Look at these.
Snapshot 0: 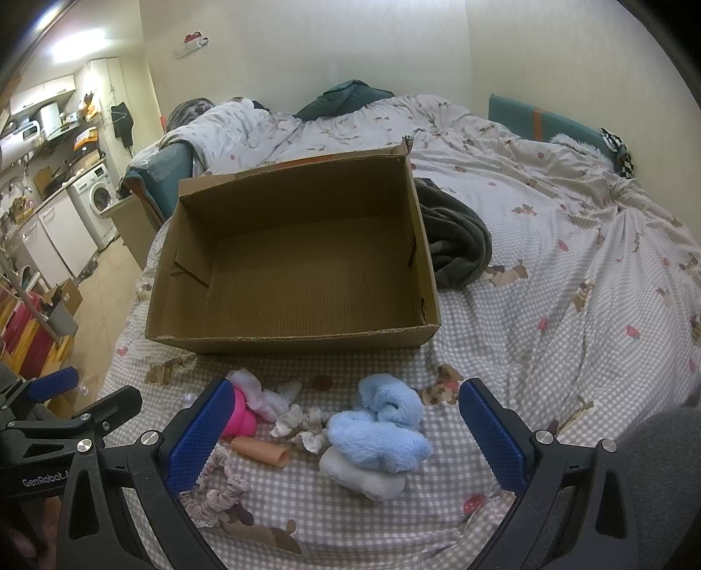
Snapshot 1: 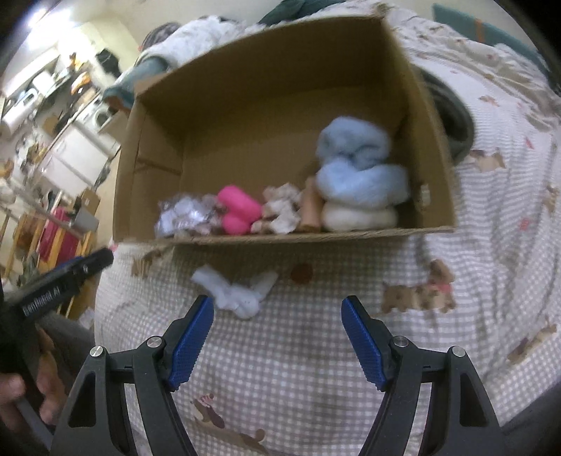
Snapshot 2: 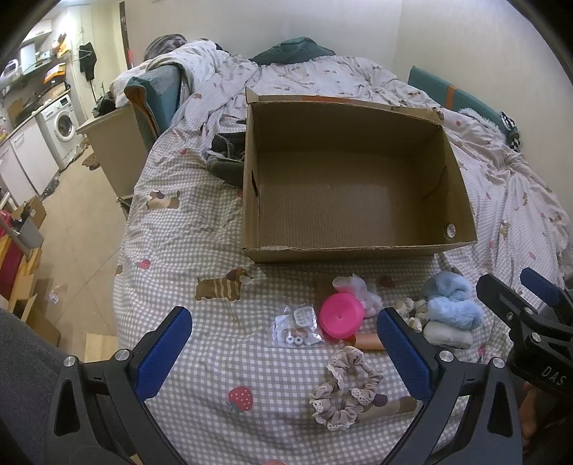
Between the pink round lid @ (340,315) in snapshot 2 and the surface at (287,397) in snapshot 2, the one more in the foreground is the surface at (287,397) in snapshot 2.
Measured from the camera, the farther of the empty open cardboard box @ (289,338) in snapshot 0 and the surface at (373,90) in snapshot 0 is the surface at (373,90) in snapshot 0.
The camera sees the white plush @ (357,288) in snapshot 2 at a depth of 21.7 centimeters.
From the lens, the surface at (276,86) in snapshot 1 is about 20.1 centimeters away.
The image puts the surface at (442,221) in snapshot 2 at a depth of 26.8 centimeters.
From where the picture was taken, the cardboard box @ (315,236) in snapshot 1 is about 11.0 centimeters away.
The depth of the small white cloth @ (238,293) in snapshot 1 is 17.5 centimeters.
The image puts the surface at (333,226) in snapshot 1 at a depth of 16.7 centimeters.
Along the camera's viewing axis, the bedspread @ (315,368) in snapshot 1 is 14.0 centimeters out.
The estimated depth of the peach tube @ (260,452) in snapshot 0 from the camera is 18.9 centimeters.
